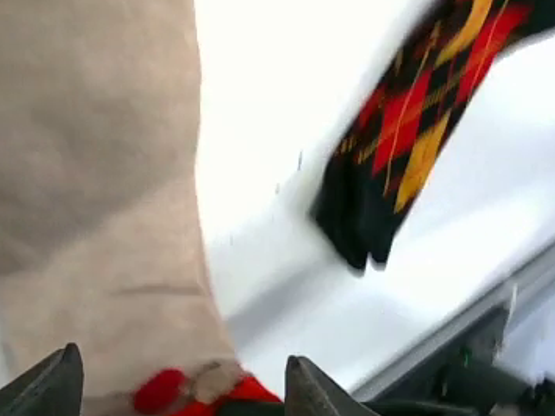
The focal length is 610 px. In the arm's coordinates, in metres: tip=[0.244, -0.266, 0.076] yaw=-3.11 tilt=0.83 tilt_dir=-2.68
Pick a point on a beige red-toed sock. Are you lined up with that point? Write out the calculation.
Beige red-toed sock: at (86, 149)
Where the gripper would land, going straight down: (39, 267)
Gap right in the picture ≈ 0.021 m
Gap up in the picture ≈ 0.033 m
Picture right, in the arm's axes = (cos(yaw), sin(yaw)) = (cos(-3.11), sin(-3.11)) = (-1.000, -0.032)
Picture up, in the arm's axes = (-sin(yaw), cos(yaw)) = (0.032, -1.000)
Move = gap right × picture right + gap up × picture up = 0.021 × (-1.000, -0.032) + 0.033 × (0.032, -1.000) = (-0.020, -0.034) m
Target = tip + move = (0.244, -0.266) + (-0.020, -0.034) = (0.224, -0.300) m
Length of the move = √((-0.020)² + (-0.034)²) = 0.039 m
Lined up (within 0.02 m)? 0.039 ≥ 0.02, so no
